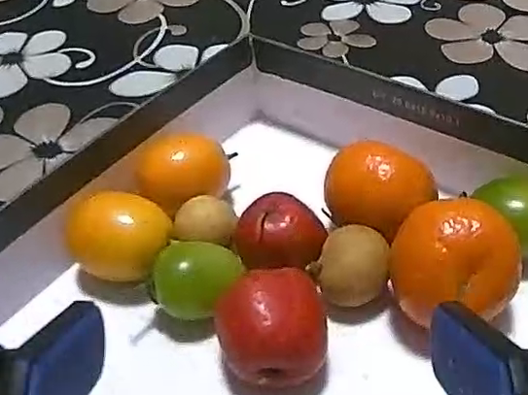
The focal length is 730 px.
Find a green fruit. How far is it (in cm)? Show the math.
Pixel: (196, 278)
Edge pixels: (165, 315), (213, 242)
Size in the image = √((213 - 165)² + (315 - 242)²) = 87 px
True size ≈ 2.8 cm
Distance = focal length × true size / size in the image = 730 × 2.8 / 87 = 23.5 cm
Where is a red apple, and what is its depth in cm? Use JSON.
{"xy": [272, 326], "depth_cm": 20.1}
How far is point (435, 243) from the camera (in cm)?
21.1
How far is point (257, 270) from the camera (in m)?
0.236
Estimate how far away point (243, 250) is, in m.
0.239
